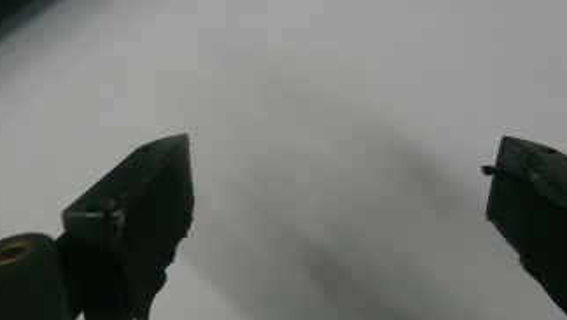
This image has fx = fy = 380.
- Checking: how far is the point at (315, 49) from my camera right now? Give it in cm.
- Looks like 20.8 cm.
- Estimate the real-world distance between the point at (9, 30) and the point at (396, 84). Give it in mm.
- Estimated: 222 mm.
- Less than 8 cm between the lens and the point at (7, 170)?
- no
